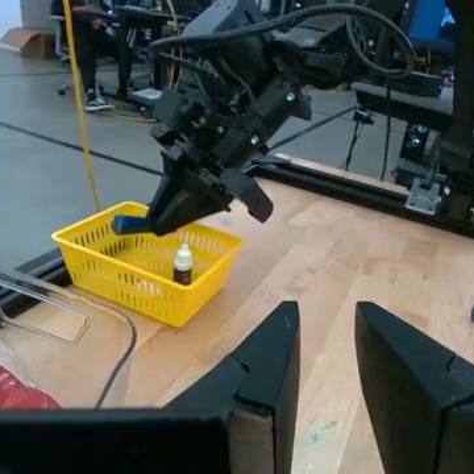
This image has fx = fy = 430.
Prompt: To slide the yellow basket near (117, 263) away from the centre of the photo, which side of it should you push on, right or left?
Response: Right

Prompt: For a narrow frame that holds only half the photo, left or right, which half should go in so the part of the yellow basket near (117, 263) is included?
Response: Left

